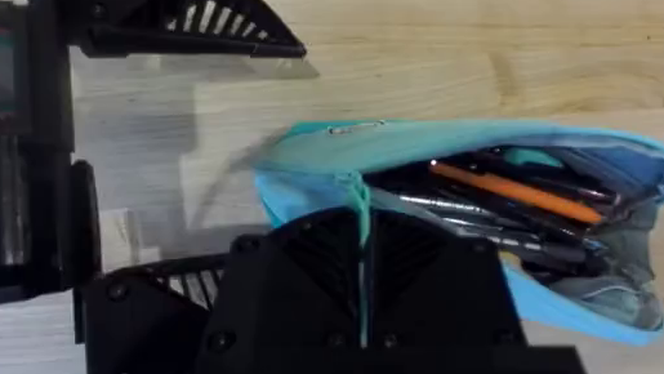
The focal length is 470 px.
I need to know: is the orange pen @ (x=513, y=191) nearer the camera than pixel (x=429, y=352) is?
Answer:
Nope.
I need to know: is the black pen @ (x=508, y=228) nearer the camera than pixel (x=315, y=219) is?
Answer:
Nope.
I need to know: is pixel (x=26, y=190) nearer the camera than pixel (x=335, y=339) is?
Answer:
Nope.
I need to know: is pixel (x=310, y=363) nearer the camera than pixel (x=433, y=45) is?
Answer:
Yep.
Under 50 cm from the camera, pixel (x=313, y=179)?
Answer:
Yep.
For the log: distance between the black pen @ (x=508, y=228) and the orange pen @ (x=513, y=191)?
Answer:
2.4 cm.
How far apart, point to point, are pixel (x=26, y=190) and pixel (x=429, y=352)?
Answer:
13.6 cm.
